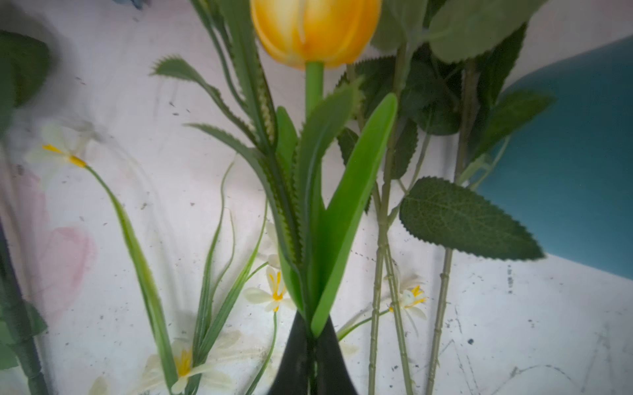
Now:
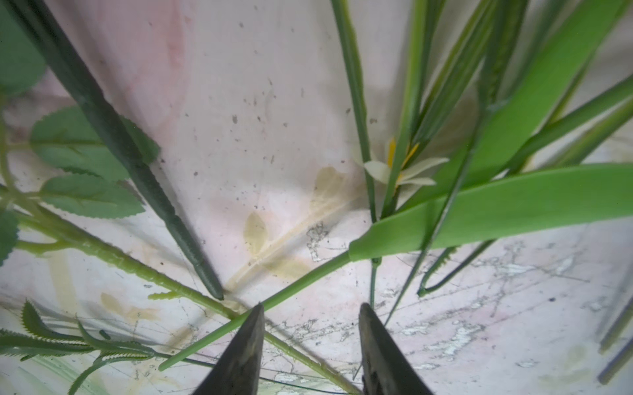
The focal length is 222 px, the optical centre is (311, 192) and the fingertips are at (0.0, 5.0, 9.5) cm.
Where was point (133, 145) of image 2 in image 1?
[27, 323]
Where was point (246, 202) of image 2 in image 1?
[96, 368]
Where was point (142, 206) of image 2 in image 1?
[16, 364]
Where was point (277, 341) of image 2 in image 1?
out of view
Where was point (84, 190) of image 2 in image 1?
out of view
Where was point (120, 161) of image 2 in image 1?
[11, 332]
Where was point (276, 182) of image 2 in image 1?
[120, 358]
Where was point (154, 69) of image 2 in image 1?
[60, 284]
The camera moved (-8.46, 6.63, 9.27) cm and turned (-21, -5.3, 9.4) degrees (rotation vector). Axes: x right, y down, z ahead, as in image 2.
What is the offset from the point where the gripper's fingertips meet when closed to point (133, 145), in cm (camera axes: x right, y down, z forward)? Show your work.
Match in image 1: (27, 323)
Lens distortion: small, but non-square pixels can throw off triangulation
Estimated depth ≈ 8.8 cm
Right of the camera ≈ -7.1 cm
Down from the camera ≈ -1.7 cm
From the fingertips = (right, down, depth) - fingertips = (-7.1, -1.7, 8.8) - (0.0, 5.0, 9.5) = (-7.1, -6.7, -0.7) cm
Between the fingers? no
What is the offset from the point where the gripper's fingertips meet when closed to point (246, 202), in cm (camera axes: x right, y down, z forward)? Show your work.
Match in image 1: (96, 368)
Lens distortion: small, but non-square pixels can throw off triangulation
Estimated depth ≈ 10.7 cm
Right of the camera = (x - centre x) × depth / focal length = (246 - 311) × 10.7 / 222 = -3.1 cm
Down from the camera = (y - centre y) × depth / focal length = (202 - 192) × 10.7 / 222 = 0.5 cm
From the fingertips = (right, down, depth) - fingertips = (-3.1, 0.5, 10.7) - (0.0, 5.0, 9.5) = (-3.1, -4.5, 1.2) cm
Between the fingers? no
